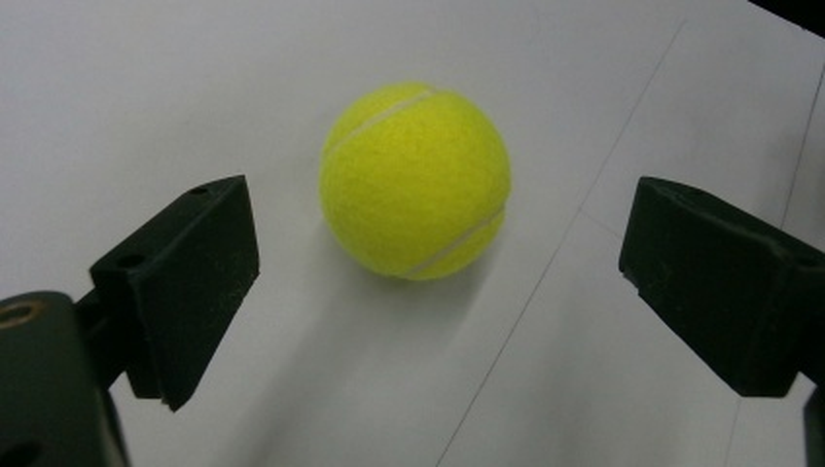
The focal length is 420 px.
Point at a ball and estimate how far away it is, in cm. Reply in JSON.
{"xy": [415, 181], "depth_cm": 11.7}
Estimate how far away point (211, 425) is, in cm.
13.4
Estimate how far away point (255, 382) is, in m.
0.141
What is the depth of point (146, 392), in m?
0.068
